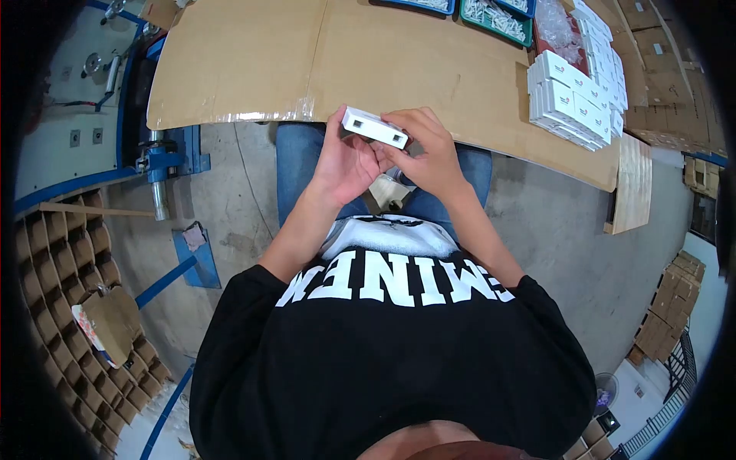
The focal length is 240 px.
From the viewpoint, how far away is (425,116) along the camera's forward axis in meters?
0.301

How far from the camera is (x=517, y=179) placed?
1.267 m

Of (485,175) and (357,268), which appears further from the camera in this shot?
(485,175)

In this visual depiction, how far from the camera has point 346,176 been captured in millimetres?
341

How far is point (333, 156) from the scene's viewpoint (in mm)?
317

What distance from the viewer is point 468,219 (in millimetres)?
343

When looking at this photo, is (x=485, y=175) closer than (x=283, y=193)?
No

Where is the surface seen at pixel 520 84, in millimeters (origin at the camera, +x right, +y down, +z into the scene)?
(414, -392, 484)

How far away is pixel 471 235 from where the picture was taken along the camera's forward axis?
354mm

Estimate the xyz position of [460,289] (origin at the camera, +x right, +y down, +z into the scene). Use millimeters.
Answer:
(101, 79, 256)

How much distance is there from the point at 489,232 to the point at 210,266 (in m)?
1.659

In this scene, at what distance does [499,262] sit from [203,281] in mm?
1778

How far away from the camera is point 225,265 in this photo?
134.1 centimetres

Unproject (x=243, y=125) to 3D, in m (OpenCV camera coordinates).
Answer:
(-0.765, -0.568, 1.140)

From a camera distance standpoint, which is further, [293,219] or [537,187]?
[537,187]

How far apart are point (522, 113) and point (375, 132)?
19.71 inches

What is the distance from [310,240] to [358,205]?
22.3 cm

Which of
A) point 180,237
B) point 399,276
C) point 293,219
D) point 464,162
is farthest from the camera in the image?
point 180,237

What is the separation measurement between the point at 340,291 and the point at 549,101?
2.049ft

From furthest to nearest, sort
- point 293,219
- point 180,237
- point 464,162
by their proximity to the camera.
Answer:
point 180,237 > point 464,162 > point 293,219

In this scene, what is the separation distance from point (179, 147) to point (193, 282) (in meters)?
0.958

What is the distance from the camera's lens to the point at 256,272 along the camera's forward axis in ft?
1.094

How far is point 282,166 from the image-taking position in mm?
529
